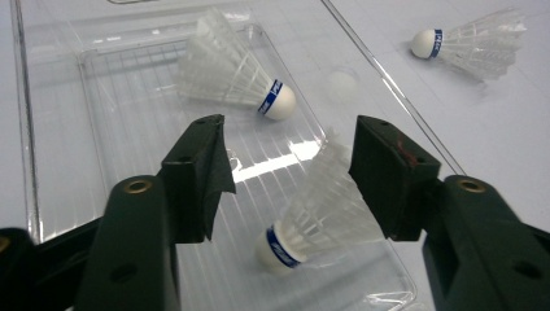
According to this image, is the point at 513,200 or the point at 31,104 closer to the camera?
the point at 31,104

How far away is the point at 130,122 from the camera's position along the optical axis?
0.20 metres

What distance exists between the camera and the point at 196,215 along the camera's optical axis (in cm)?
8.2

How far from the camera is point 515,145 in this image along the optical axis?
0.797 ft

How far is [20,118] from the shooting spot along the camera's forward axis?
0.18 meters

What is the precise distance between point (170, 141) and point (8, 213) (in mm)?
96

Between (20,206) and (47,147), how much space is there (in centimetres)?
3.9

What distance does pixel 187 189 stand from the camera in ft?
0.26

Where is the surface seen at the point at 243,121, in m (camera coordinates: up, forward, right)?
(0.026, 0.211, -0.024)

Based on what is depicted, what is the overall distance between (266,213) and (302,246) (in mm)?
41

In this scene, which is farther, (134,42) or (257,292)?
(134,42)

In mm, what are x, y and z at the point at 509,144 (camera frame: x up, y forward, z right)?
(10, 242, 203)

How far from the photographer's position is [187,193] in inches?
3.13

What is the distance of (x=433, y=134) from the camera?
0.23 meters

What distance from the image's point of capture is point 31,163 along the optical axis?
6.79 inches

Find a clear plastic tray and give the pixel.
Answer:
(59, 130)

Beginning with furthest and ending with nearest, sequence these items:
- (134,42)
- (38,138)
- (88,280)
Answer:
(134,42), (38,138), (88,280)

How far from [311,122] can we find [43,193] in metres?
0.18
